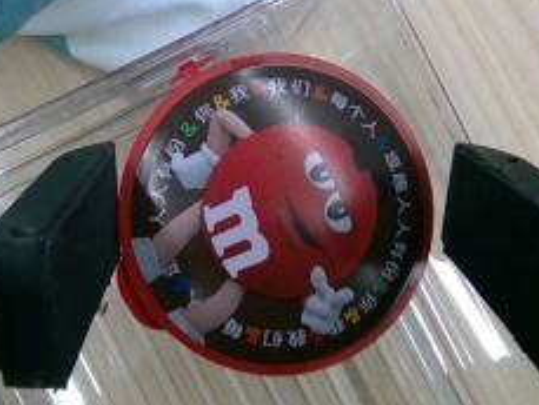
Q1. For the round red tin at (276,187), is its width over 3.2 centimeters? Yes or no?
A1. Yes

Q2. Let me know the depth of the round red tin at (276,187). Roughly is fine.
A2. 8 centimeters

